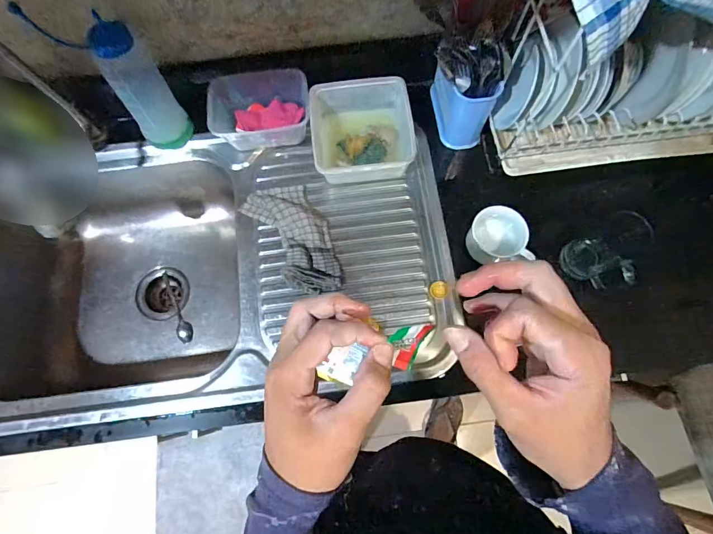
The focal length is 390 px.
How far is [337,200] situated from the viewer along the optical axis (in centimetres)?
71.4

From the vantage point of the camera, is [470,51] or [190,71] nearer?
[470,51]

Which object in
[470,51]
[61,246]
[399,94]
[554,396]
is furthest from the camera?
[61,246]

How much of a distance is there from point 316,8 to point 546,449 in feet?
2.300

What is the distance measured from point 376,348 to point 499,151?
0.557 m

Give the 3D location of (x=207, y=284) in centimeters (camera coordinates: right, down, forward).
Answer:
(-33.2, 3.9, 87.6)

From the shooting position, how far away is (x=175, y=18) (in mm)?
626

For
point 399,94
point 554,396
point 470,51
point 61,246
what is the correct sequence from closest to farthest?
point 554,396 → point 470,51 → point 399,94 → point 61,246

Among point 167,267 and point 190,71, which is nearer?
point 190,71

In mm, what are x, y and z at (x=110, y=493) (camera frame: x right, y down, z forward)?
(-1162, 1070, 1857)

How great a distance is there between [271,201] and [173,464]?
3.930 feet

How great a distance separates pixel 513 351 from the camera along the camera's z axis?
230mm

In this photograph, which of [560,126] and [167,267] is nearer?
[560,126]

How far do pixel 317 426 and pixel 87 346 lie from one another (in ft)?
2.728

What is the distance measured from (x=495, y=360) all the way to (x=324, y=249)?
0.475m

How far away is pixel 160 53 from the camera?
0.655m

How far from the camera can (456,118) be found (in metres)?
0.678

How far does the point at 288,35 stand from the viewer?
2.187ft

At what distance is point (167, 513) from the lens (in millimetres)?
1354

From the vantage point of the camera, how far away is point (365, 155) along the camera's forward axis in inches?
26.86

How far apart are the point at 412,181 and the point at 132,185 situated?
64.7cm

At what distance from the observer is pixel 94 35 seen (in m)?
0.567

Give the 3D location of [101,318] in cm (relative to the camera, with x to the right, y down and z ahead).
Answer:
(-56.4, 11.4, 87.1)
